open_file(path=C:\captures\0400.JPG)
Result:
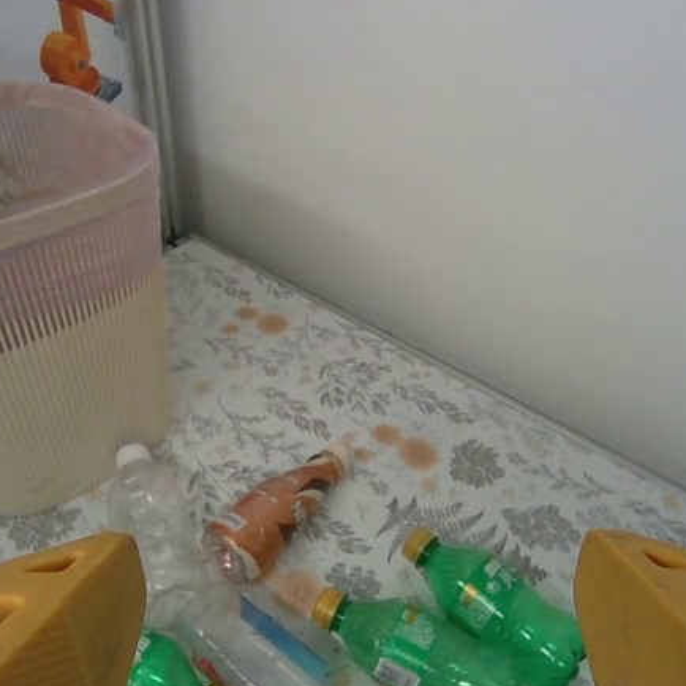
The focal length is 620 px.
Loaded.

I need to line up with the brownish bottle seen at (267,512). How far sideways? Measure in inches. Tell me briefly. Around 2.9 in to the left.
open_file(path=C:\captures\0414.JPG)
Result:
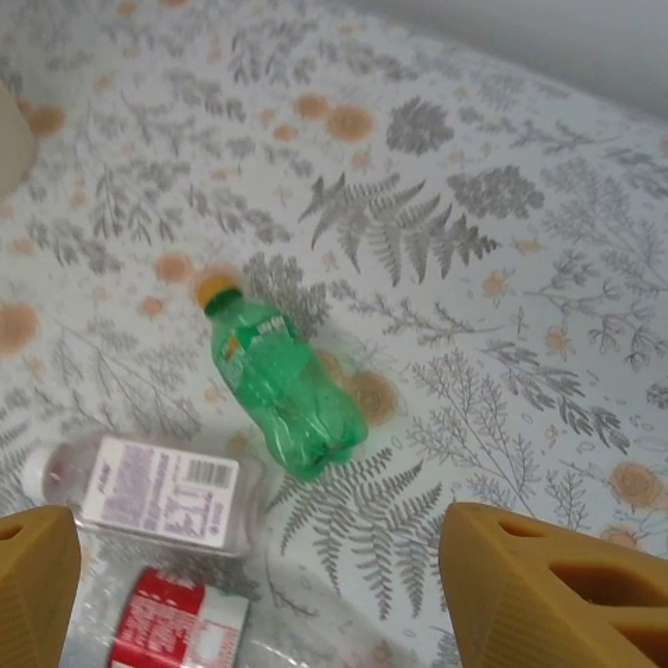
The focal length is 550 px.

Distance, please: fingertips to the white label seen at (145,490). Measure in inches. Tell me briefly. 10.5 in away.
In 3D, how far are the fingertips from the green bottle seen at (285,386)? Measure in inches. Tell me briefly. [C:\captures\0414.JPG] Around 9.8 in, I'd say.
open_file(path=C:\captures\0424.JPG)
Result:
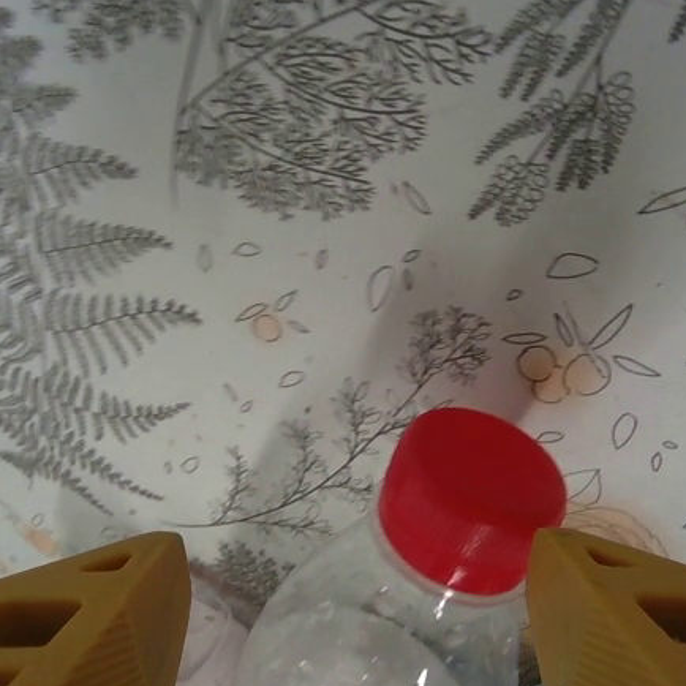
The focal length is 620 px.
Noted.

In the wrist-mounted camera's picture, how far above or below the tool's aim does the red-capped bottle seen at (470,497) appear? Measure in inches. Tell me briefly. Just 0.1 in up.
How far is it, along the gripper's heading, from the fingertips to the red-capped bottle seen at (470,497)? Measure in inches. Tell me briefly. Estimated 0.5 in.
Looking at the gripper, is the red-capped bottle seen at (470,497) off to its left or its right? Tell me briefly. Easy: right.
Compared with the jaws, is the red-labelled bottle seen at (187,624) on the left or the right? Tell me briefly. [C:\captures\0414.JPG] Looks like left.
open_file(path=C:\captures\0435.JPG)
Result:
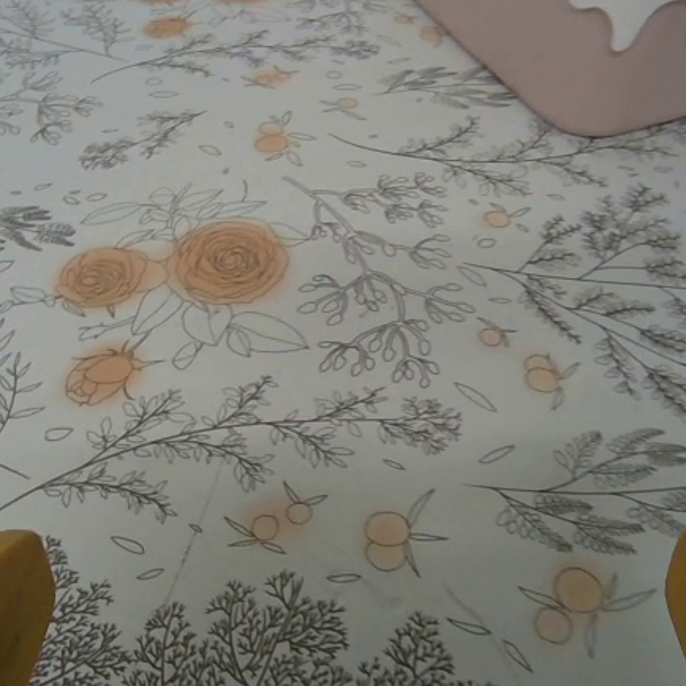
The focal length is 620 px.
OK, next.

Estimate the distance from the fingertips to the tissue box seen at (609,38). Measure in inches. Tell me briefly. Around 8.2 in to the tissue box seen at (609,38).
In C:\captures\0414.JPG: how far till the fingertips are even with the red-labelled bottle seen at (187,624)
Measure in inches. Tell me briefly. The red-labelled bottle seen at (187,624): 4.8 in.
